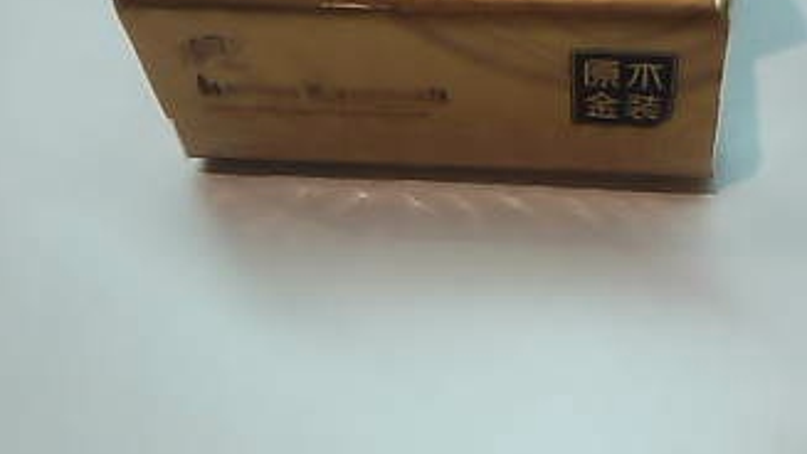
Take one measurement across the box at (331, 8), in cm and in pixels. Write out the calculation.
Real size ≈ 13.1 cm
Edges: (117, 8), (726, 8)
Size in the image = 726 − 117 = 609 px
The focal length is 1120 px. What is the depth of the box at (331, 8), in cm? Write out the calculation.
Distance from the camera = focal length × real size / size in the image = 1120 × 13.1 / 609 = 24.1 cm
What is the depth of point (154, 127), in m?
0.300
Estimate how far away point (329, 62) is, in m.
0.253
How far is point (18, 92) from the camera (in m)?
0.308
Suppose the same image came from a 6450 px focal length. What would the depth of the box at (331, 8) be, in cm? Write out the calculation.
Distance from the camera = focal length × real size / size in the image = 6450 × 13.1 / 609 = 138.7 cm
